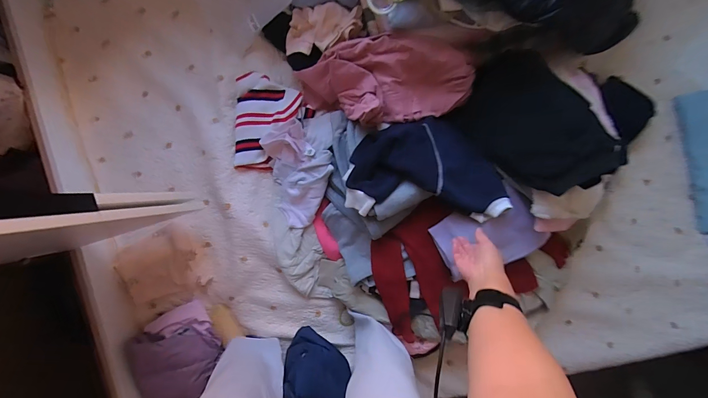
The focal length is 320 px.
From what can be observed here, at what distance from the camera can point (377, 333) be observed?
717 mm

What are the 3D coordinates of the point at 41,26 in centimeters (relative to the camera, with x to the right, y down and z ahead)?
(-88.3, -48.8, 91.9)

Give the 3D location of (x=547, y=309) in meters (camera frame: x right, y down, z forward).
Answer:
(0.500, 0.285, 0.837)

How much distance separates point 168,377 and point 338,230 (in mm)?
622

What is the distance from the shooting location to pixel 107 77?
0.957 meters

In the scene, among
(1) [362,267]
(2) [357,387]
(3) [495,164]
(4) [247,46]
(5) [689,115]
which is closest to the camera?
(2) [357,387]

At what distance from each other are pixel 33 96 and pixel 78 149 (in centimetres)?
15.9

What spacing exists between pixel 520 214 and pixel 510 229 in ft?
0.134

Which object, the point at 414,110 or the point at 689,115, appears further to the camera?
the point at 689,115

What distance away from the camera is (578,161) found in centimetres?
62.1

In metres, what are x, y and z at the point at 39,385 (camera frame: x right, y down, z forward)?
(-0.809, 0.480, 0.836)

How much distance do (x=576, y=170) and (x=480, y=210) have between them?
0.191 metres

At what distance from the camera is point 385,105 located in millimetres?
793

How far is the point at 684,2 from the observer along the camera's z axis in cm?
92.1

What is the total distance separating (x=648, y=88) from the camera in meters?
0.943

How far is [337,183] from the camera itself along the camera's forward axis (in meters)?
0.866

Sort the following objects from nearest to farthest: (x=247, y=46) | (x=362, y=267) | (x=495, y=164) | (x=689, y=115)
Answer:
(x=495, y=164) → (x=362, y=267) → (x=247, y=46) → (x=689, y=115)

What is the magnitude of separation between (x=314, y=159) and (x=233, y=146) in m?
0.249

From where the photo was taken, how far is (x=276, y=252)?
93.0 centimetres

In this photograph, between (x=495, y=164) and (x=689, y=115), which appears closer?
(x=495, y=164)

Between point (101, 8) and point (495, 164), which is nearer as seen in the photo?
point (495, 164)

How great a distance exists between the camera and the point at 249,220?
934 mm

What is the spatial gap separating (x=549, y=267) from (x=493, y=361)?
0.586 meters
